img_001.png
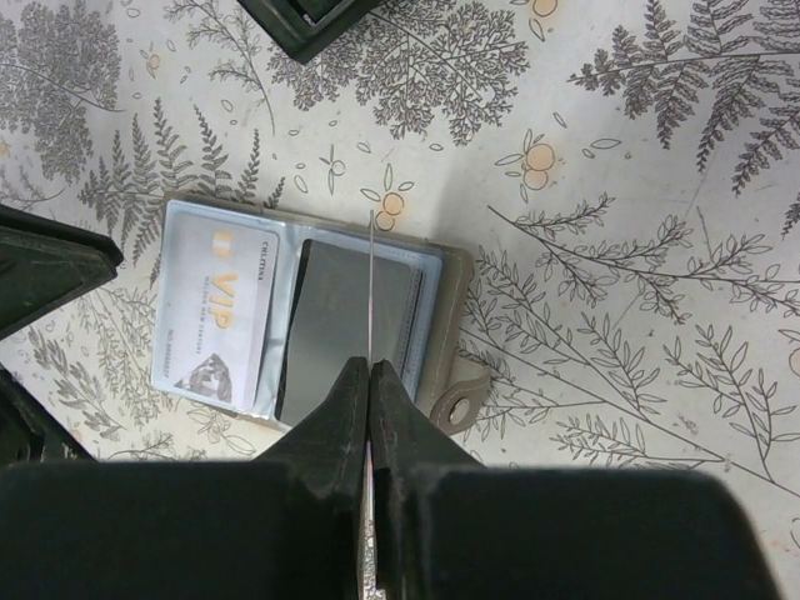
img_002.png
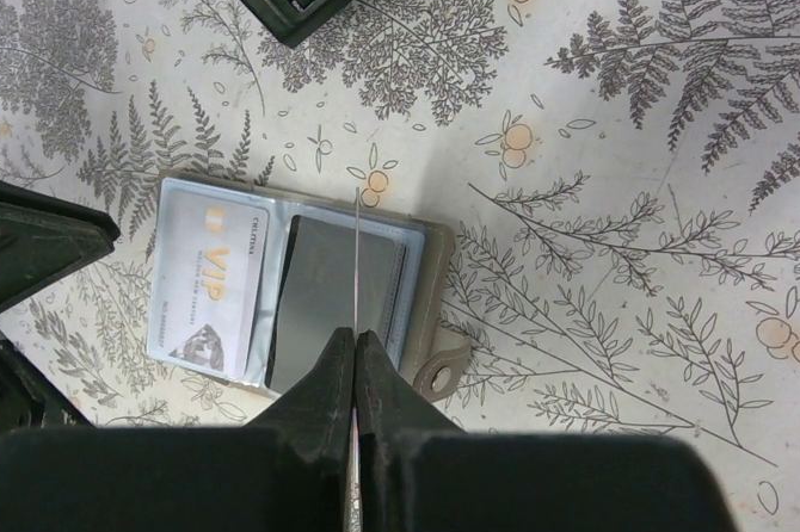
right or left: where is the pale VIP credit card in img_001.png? Left.
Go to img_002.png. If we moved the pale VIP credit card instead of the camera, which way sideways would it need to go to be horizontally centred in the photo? Right.
